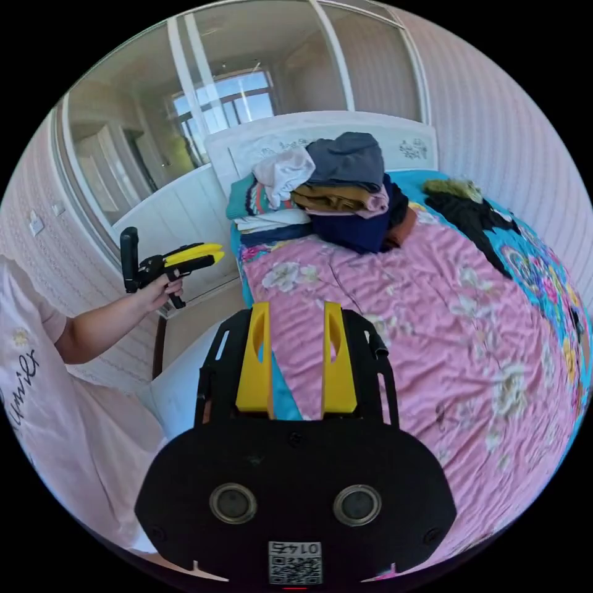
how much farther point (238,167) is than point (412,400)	16.6 in
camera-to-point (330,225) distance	16.6 in
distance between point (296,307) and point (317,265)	5.4 in
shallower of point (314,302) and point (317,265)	point (314,302)
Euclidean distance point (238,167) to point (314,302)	30.0 in
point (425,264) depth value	15.1 in
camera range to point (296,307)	15.5 in
